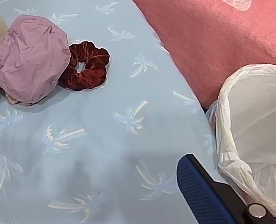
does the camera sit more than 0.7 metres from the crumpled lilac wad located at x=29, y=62 No
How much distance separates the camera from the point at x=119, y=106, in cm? 32.9 centimetres from the camera.
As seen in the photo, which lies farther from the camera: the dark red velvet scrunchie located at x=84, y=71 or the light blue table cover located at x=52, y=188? The dark red velvet scrunchie, it's more distant.
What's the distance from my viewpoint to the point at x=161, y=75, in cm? The point at x=161, y=75 sits about 37.3 centimetres away.
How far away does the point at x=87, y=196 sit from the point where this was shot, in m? About 0.253 metres.
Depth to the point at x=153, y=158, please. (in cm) Approximately 29.0 centimetres.
